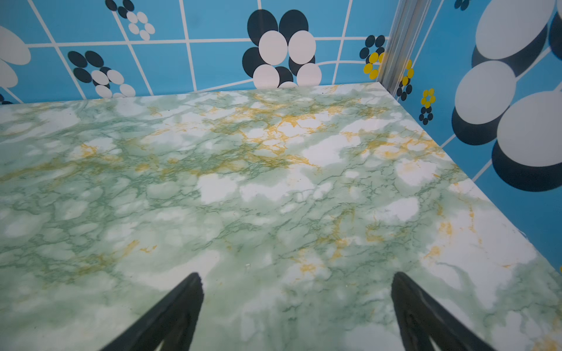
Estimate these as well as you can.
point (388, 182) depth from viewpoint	23.9 cm
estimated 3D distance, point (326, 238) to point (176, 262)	13.6 cm
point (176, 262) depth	17.0 cm
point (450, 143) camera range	33.1 cm
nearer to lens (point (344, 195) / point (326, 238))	point (326, 238)
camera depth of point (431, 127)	36.6 cm
